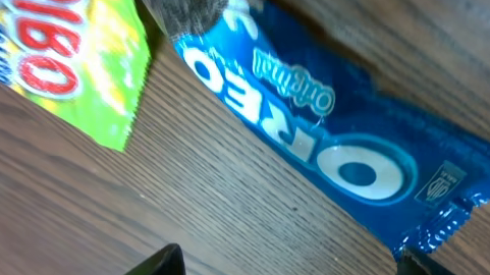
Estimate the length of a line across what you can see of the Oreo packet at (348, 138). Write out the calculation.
Real size ~ 12.7 cm
Endpoints: (155, 18), (468, 214)
Apparent size = sqrt((468 - 155)**2 + (214 - 18)**2) = 369 px
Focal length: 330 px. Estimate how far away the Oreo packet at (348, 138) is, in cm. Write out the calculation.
Depth = focal length * real size / apparent size = 330 * 12.7 / 369 = 11.4 cm
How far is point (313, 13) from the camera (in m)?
0.13
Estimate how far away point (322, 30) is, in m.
0.13
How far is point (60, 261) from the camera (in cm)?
22.8
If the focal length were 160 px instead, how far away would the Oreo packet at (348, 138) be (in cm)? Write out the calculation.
Depth = focal length * real size / apparent size = 160 * 12.7 / 369 = 5.5 cm
